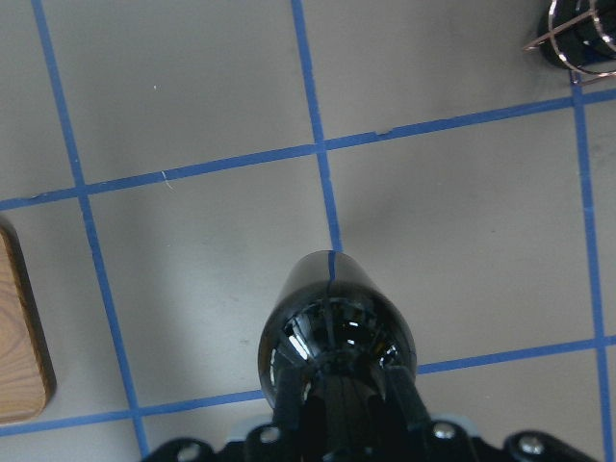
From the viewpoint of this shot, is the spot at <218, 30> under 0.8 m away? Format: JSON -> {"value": true}
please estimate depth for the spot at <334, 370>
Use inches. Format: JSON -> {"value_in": 6.4}
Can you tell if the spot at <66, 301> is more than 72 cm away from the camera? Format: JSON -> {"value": false}
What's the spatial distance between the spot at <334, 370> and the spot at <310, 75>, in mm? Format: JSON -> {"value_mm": 323}
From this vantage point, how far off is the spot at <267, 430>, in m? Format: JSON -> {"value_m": 0.113}
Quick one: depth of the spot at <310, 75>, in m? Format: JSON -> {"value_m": 0.419}
